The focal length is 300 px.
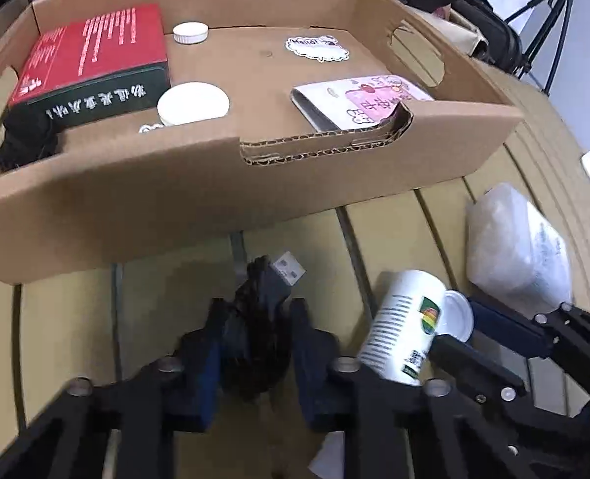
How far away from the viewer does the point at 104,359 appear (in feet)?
0.347

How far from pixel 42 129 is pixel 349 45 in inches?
10.79

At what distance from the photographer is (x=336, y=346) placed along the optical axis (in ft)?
0.300

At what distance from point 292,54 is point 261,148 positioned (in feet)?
0.579

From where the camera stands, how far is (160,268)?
0.426ft

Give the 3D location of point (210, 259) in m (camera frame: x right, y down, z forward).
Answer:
(-0.039, 0.010, 0.138)

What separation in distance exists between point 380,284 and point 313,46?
0.217 meters

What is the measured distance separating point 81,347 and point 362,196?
16.0 cm

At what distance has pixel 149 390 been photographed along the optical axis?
0.210 feet

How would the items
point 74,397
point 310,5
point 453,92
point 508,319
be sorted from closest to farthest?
point 74,397
point 508,319
point 453,92
point 310,5

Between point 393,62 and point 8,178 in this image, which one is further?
point 393,62

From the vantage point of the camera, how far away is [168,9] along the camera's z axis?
183mm

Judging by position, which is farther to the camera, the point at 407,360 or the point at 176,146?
the point at 407,360

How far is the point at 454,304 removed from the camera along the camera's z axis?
14.2 cm

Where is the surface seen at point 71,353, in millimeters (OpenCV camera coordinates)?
(-97, 53, 101)

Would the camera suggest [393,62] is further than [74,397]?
Yes

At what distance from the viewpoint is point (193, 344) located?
88mm

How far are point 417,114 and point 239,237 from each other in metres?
0.099

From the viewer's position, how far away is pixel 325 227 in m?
0.159

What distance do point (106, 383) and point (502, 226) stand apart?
8.44 inches

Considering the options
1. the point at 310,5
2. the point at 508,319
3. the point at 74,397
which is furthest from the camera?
the point at 310,5

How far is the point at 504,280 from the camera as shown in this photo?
0.136m

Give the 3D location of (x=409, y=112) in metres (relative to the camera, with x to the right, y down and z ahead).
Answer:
(0.047, -0.049, 0.107)
